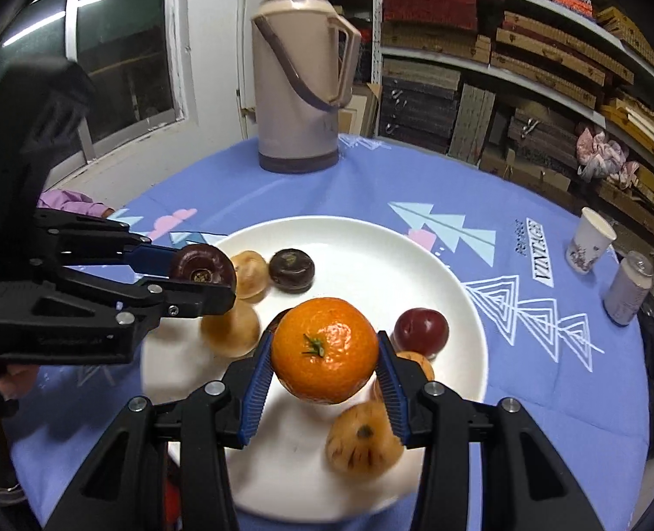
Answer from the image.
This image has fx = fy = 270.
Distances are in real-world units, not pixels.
> How much distance lies between the spot at <330, 128> and the spot at <472, 363>, point to point?
419 mm
> Along the optical axis, what's the offset from the spot at <318, 432> to the spot at <332, 85>?
217 mm
> Find the distance between the spot at <292, 92> and the spot at <332, 85>.
72 mm
> I'd like to know which is nearer the camera: the spot at <292, 92> or the spot at <210, 317>.
the spot at <210, 317>
> depth of the spot at <200, 312>
121 mm
> Is the distance from the camera to the spot at <472, 363> smaller than the distance from the camera to the spot at <330, 128>? Yes or no?
yes
> Could you tell me how far apart the spot at <200, 312> and the spot at <318, 432> really are?
106 mm
